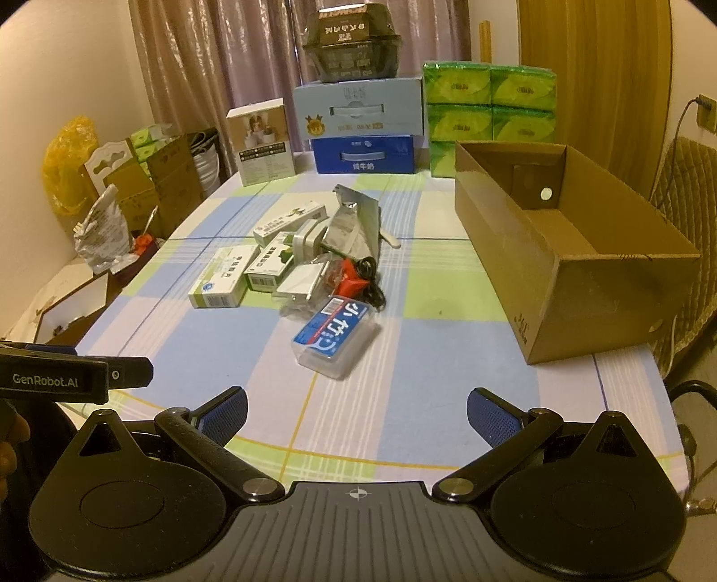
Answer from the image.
- Tell me whether the spot at [375, 95] is closer to the camera than the spot at [347, 159].
(A) Yes
(B) No
- (A)
- How much distance separates the camera from the spot at [268, 104]?
(A) 0.155 m
(B) 0.313 m
(C) 0.077 m
(D) 0.632 m
- (D)
- Give the depth of the spot at [167, 444] relative to the camera.
(A) 0.359 m
(B) 0.210 m
(C) 0.072 m
(D) 0.123 m
- (C)
- Estimate how far from the lens the spot at [243, 99] is.
(A) 3.050 m
(B) 6.457 m
(C) 1.441 m
- (C)
- At what distance from the camera does the spot at [250, 109] appear?
(A) 0.287 m
(B) 0.628 m
(C) 0.131 m
- (B)
